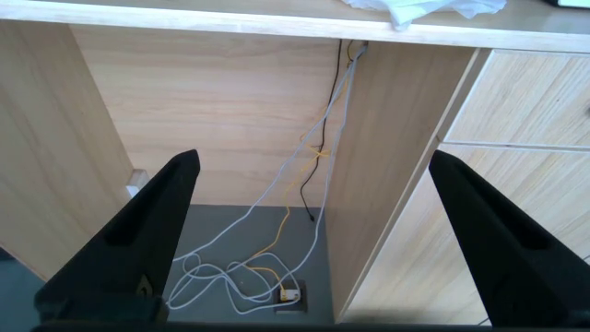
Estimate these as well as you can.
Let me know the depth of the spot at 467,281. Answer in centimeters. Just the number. 72.9
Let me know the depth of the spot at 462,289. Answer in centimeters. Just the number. 75.4
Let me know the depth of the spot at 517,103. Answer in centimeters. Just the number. 36.0
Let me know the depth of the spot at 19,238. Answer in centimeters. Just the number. 66.7
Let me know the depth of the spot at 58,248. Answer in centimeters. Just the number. 77.5
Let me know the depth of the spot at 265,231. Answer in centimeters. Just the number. 119.3
